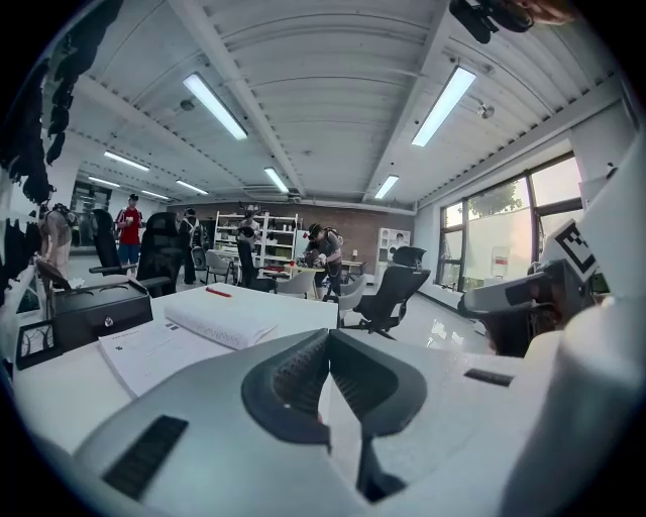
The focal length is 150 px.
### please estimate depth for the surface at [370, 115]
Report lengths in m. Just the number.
1.62

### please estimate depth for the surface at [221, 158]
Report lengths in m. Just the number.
2.65

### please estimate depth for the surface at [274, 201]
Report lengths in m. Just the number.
4.40

